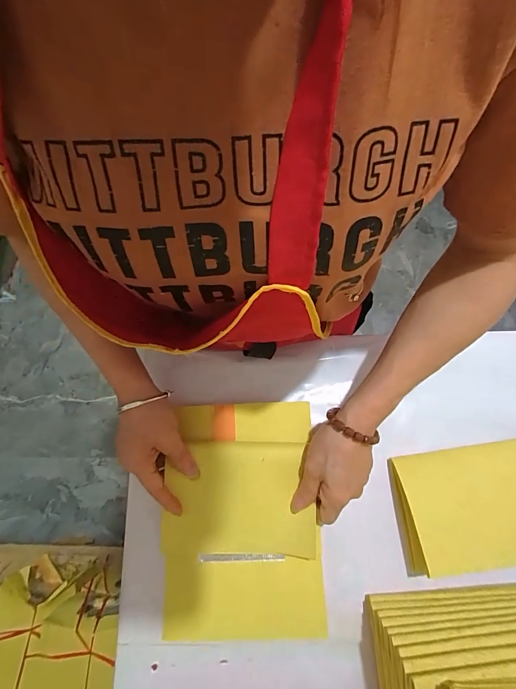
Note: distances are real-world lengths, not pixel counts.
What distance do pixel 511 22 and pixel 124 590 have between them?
504 mm

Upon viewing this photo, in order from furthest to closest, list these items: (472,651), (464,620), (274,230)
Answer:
(464,620) > (472,651) > (274,230)

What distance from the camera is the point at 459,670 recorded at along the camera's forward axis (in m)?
0.259

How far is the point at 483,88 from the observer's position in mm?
146

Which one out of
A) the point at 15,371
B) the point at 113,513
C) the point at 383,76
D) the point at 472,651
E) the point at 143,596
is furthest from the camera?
the point at 15,371

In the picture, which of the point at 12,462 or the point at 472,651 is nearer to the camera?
the point at 472,651

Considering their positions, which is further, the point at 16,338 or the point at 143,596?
the point at 16,338

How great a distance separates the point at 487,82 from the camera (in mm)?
144

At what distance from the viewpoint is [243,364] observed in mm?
441

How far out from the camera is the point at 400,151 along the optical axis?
158 millimetres

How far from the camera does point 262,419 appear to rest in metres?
0.397

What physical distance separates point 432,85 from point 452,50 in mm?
12

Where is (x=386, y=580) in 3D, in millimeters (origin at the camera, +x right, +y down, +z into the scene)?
(135, 248, 364)

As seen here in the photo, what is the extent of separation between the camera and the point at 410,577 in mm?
368

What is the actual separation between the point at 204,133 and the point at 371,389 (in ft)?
0.801

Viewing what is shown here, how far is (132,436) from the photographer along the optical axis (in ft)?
1.109

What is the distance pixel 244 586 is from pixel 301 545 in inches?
2.90

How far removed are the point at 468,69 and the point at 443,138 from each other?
2.4 cm

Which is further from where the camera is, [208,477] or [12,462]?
[12,462]

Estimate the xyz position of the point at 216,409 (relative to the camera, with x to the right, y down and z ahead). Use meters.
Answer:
(-0.047, 0.075, 0.396)

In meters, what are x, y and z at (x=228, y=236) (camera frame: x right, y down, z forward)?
(-0.015, -0.056, 0.180)

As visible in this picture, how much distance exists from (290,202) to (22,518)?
1.520 meters

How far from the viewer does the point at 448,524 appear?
0.343 m
